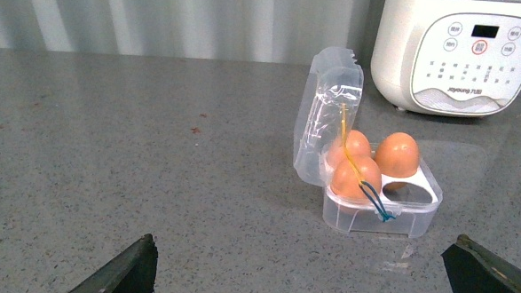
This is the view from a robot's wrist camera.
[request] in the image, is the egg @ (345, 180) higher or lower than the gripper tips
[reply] Higher
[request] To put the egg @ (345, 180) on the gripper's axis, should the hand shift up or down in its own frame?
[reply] Down
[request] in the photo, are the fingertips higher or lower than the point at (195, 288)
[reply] Higher
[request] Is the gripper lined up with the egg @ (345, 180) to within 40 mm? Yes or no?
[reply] No
